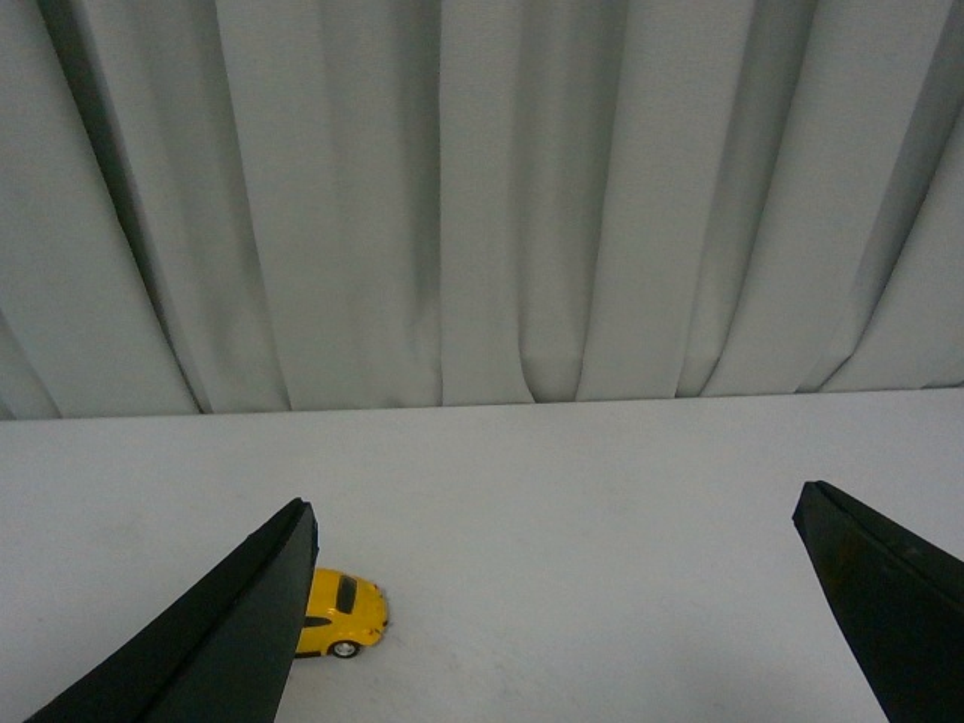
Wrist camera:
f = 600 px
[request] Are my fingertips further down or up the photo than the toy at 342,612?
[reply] Up
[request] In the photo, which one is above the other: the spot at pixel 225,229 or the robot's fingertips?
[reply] The spot at pixel 225,229
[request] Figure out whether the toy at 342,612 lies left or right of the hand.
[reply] Left
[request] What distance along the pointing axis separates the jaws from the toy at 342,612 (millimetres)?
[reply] 152 millimeters
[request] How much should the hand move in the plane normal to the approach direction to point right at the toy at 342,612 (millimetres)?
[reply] Left: 89 millimeters, then down: 225 millimeters
